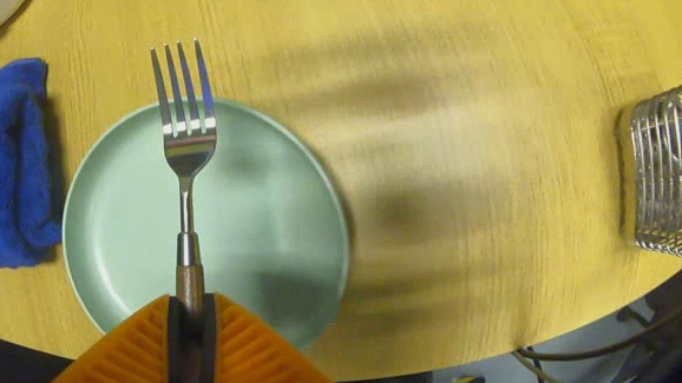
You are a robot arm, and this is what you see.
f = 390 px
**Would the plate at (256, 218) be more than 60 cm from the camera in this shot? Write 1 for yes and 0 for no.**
0

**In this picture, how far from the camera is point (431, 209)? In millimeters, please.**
230 mm

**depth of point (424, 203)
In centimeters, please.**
23.1 cm

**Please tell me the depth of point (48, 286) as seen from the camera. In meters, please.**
0.258 m

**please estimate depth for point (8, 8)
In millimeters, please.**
251 mm

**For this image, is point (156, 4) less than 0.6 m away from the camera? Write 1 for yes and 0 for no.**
1

